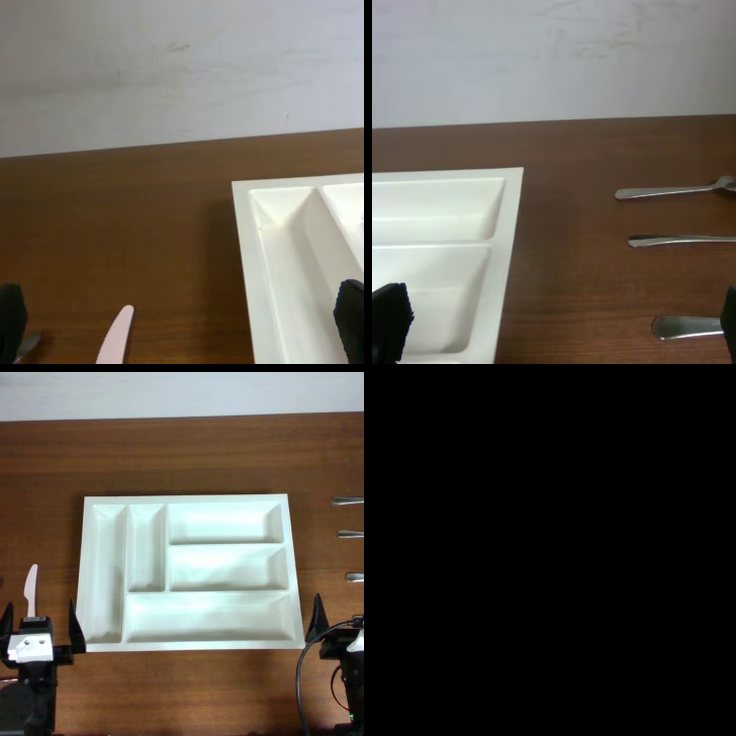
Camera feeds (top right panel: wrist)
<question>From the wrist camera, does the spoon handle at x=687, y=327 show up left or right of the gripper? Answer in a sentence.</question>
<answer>Aligning the TCP with the spoon handle at x=687, y=327 requires a shift to the right.</answer>
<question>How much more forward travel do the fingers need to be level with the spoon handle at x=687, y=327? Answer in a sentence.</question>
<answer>In the gripper's forward direction, the gap from the tips to the spoon handle at x=687, y=327 measures 119 mm.</answer>
